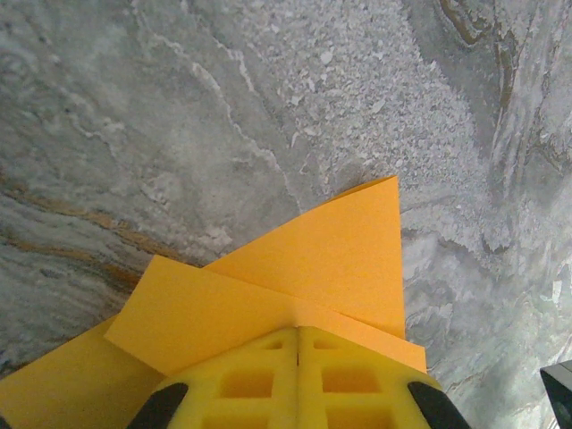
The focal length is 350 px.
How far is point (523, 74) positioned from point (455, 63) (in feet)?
0.205

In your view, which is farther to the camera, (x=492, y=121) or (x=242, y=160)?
(x=492, y=121)

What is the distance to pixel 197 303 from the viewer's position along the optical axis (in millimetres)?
71

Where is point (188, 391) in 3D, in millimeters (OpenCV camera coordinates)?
(-18, 31, 61)

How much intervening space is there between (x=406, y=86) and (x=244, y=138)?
0.191 ft

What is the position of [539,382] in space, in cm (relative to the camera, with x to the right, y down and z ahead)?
(22.5, 15.2, 31.3)

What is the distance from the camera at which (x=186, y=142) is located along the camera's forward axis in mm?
65

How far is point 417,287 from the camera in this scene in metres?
0.132

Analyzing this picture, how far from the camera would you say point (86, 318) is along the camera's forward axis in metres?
0.060

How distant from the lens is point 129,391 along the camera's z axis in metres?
0.067

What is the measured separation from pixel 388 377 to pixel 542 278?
0.797 ft

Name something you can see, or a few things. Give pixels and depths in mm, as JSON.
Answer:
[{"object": "paper plane", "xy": [331, 259], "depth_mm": 94}]

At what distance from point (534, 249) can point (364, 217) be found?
0.180 metres

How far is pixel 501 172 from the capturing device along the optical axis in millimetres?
162

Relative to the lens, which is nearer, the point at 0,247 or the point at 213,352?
the point at 0,247

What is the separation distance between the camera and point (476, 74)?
0.129 metres

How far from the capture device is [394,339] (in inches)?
4.36
